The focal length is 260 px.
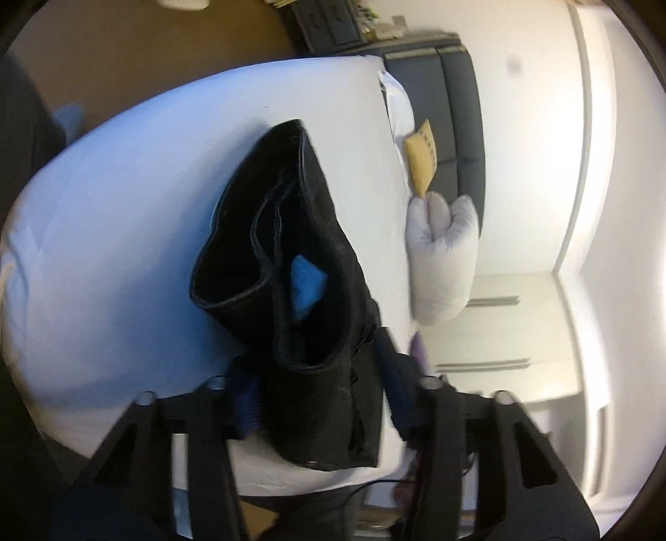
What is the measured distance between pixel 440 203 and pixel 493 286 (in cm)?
184.2

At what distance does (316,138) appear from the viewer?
14.24 inches

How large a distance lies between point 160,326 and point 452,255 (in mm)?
1272

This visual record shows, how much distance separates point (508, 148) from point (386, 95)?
4.353ft

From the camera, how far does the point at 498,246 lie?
7.868 feet

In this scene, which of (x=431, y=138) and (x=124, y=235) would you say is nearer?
(x=124, y=235)

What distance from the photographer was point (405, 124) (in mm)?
1341

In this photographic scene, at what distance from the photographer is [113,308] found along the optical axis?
0.319 feet

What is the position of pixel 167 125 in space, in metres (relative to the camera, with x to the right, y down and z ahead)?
(-0.099, -0.090, 0.123)

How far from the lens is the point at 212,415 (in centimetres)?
6.6

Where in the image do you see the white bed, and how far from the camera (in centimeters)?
(125, 250), 10.6 centimeters

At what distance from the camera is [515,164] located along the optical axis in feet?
5.58

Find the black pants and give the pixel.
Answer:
(308, 316)

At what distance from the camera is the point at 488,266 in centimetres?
263.4

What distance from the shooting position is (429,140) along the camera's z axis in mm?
1454

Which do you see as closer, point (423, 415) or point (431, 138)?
point (423, 415)

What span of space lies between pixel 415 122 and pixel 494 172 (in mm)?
914

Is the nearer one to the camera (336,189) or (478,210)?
(336,189)

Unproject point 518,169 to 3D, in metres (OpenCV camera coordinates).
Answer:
(1.755, -0.897, 1.724)
